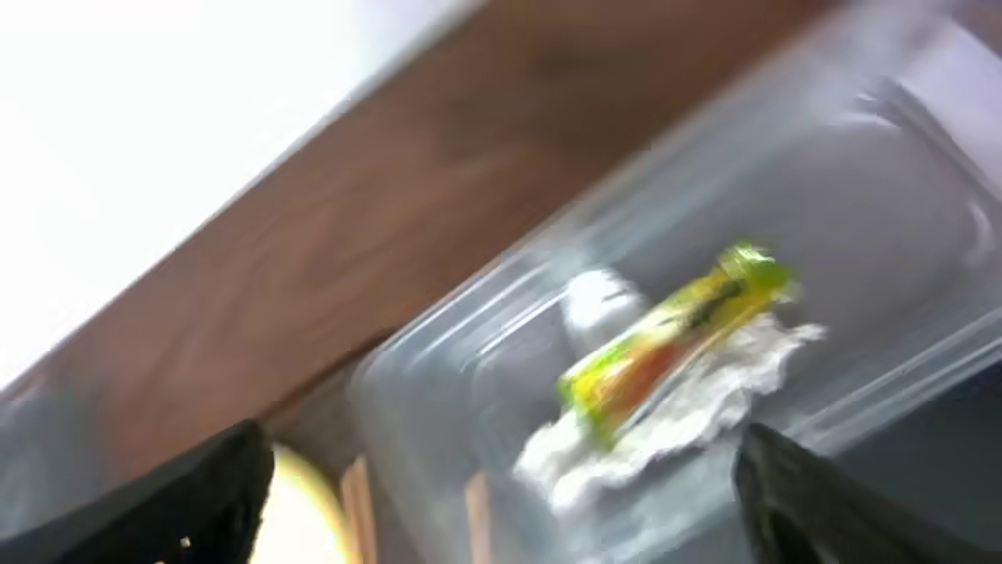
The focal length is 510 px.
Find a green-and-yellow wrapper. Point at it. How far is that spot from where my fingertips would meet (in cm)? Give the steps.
Where the fingertips would meet: pixel (495, 466), depth ~ 9.5 cm
Green-and-yellow wrapper: pixel (623, 375), depth ~ 27.8 cm
Ahead = object depth - fingertip depth = 27.8 - 9.5 = 18.3 cm
Right of the fingertips ~ 7.0 cm
Down from the fingertips ~ 1.7 cm
Total distance = sqrt(ahead**2 + right**2 + down**2) = sqrt(18.3**2 + 7.0**2 + 1.7**2) = 19.7 cm
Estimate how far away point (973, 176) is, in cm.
26.5
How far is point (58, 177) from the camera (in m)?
0.326
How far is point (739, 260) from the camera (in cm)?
27.8
